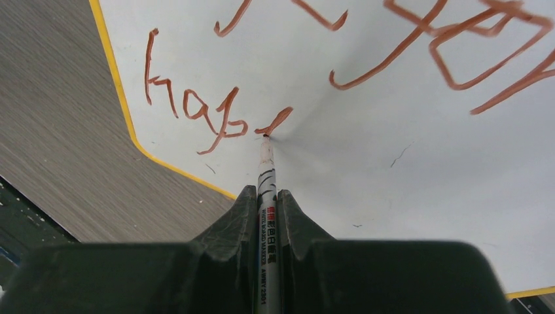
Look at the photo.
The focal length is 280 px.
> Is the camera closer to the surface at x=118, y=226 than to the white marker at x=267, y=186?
No.
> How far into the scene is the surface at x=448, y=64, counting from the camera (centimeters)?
11.5
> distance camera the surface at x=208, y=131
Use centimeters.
20.7
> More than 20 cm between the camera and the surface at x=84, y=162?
Yes.
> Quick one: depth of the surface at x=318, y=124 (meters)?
0.165
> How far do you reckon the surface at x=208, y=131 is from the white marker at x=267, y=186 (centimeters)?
8.5
